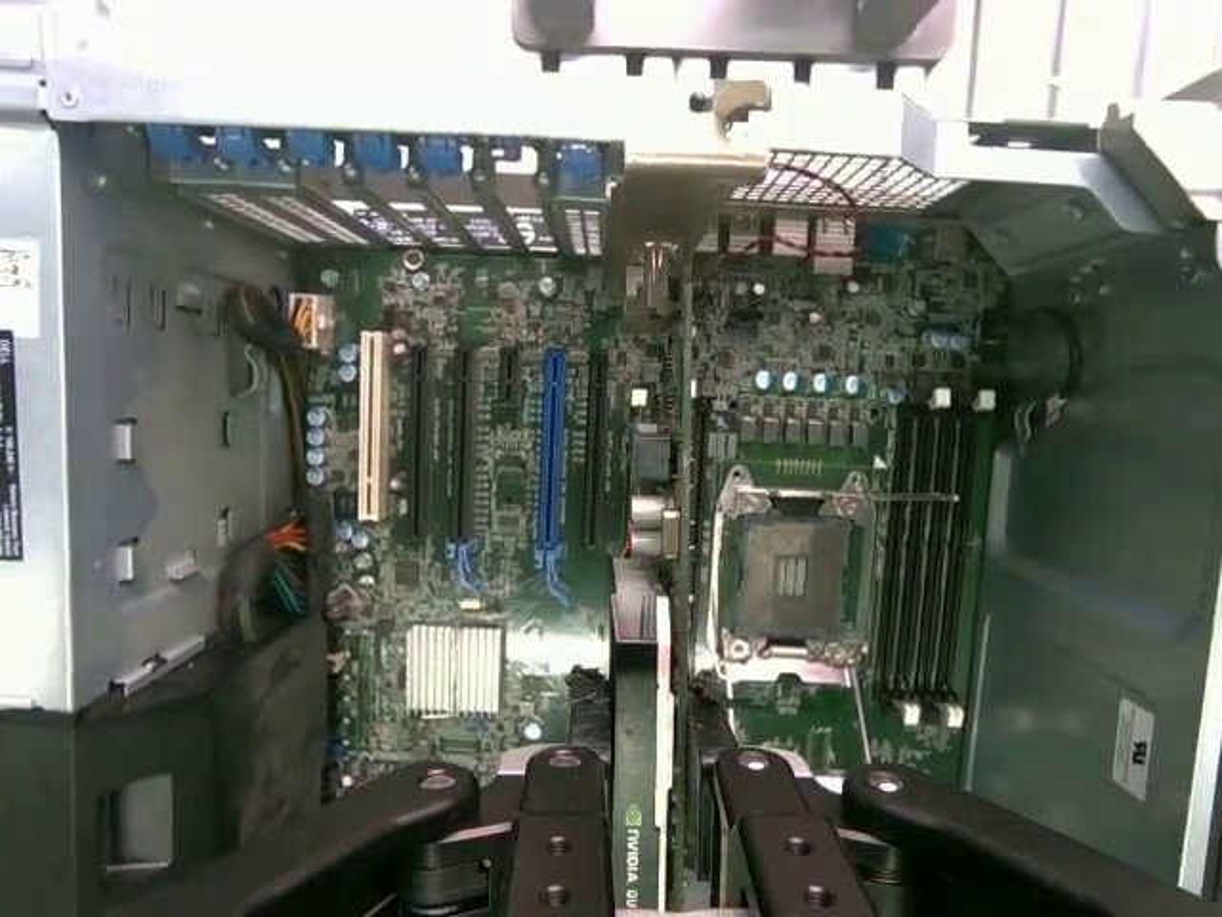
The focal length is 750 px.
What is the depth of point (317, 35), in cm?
35.5
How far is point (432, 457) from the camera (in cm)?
35.0
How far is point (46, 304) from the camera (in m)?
0.202
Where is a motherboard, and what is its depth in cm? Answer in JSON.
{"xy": [493, 411], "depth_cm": 34.9}
